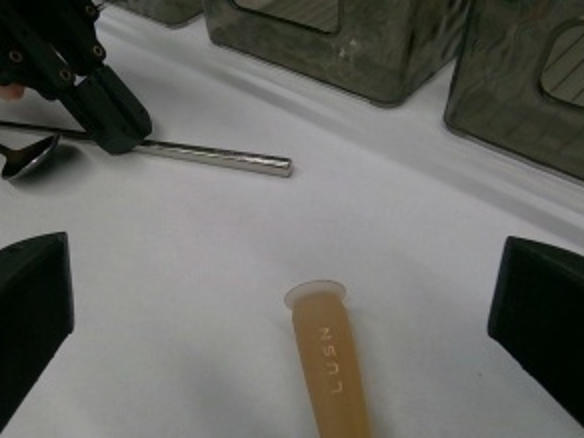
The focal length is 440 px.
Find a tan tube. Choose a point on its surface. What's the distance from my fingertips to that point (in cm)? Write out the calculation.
Where the fingertips would meet: pixel (270, 239), depth ≈ 11.2 cm
Tan tube: pixel (315, 299), depth ≈ 14.8 cm
Ahead = object depth − fingertip depth = 14.8 − 11.2 = 3.6 cm
Right of the fingertips ≈ 1.8 cm
Down from the fingertips ≈ 2.2 cm
Straight-line distance = √(ahead² + right² + down²) = √(3.6² + 1.8² + 2.2²) = 4.6 cm
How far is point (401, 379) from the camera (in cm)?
13.6
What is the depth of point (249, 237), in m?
0.183
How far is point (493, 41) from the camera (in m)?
0.167
